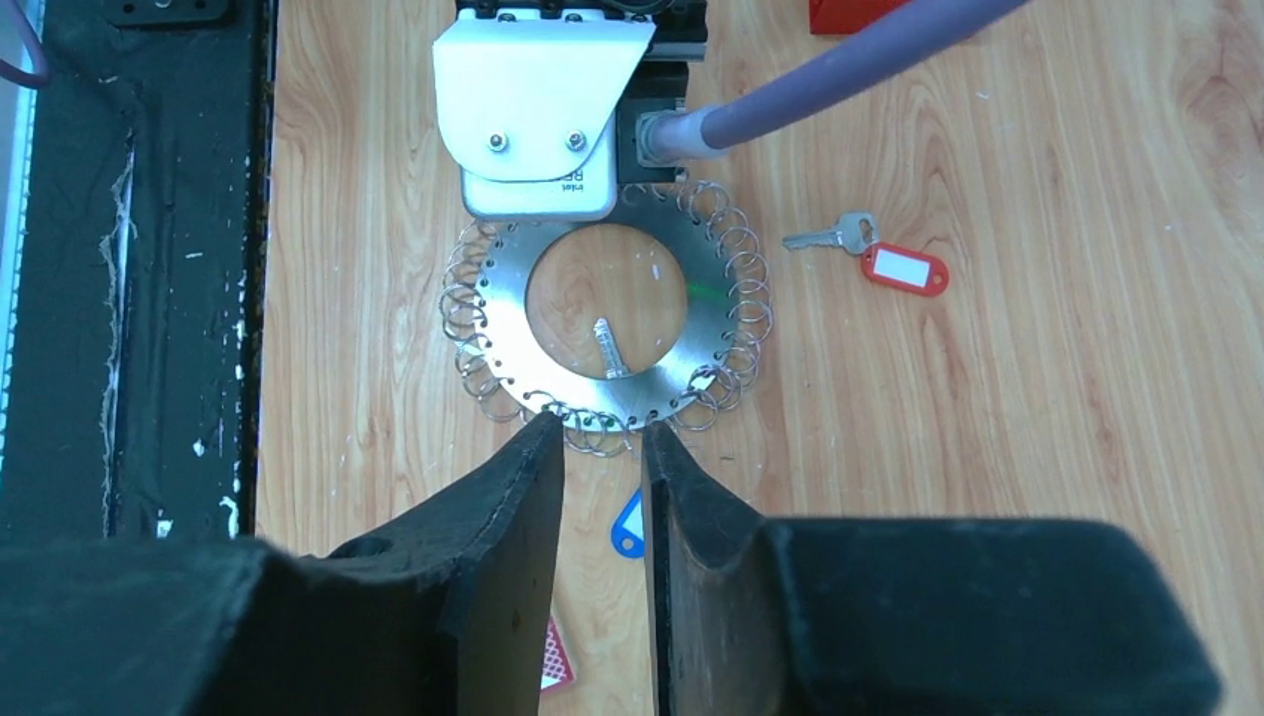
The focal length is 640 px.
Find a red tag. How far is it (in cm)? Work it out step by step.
Pixel: (907, 269)
Endpoints: (861, 257), (949, 281)
Apparent size = sqrt((949 - 861)^2 + (281 - 257)^2) = 91 px
True size ≈ 5.0 cm
Distance from the camera = focal length * true size / apparent size = 640 * 5.0 / 91 = 35.2 cm
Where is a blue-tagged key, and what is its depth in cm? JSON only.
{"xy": [620, 530], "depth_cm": 32.0}
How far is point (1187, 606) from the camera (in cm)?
31.8
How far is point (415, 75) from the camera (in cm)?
36.7
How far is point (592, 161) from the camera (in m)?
0.165
